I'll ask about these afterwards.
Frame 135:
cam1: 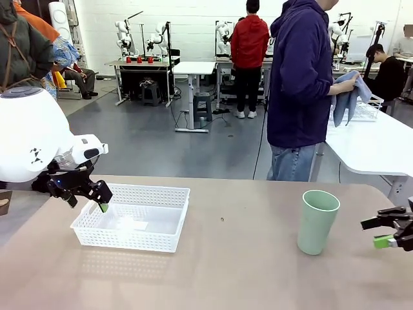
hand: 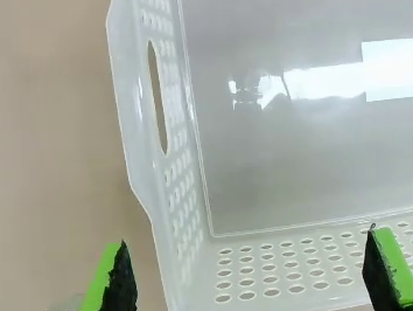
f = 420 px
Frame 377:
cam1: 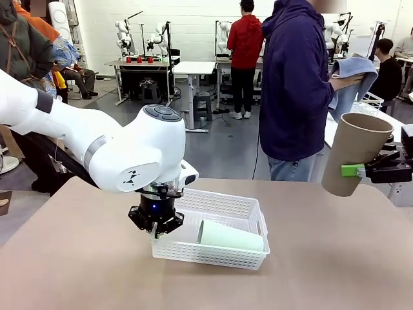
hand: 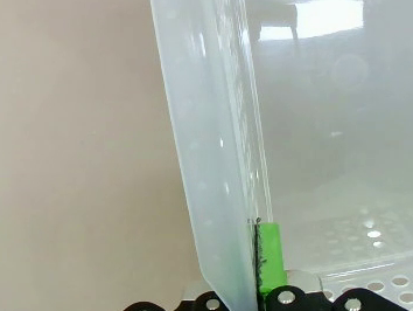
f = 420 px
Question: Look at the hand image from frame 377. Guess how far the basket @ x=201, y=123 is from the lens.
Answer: The camera is 9.2 centimetres from the basket @ x=201, y=123.

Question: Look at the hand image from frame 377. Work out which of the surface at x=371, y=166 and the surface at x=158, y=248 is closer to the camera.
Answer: Pretty sure it's the surface at x=371, y=166.

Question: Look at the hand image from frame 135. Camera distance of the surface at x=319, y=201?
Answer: 24.8 centimetres or so.

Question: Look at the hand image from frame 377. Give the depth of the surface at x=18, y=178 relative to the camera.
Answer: Roughly 26.2 centimetres.

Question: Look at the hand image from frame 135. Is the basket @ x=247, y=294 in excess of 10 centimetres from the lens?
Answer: Yes

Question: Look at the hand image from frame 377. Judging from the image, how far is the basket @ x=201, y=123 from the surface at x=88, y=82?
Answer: They're about 15.5 centimetres apart.

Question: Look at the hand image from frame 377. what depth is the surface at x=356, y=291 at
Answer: Its depth is about 10.3 centimetres.

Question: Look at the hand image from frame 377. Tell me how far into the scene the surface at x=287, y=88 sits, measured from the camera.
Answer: The surface at x=287, y=88 sits about 20.5 centimetres away.

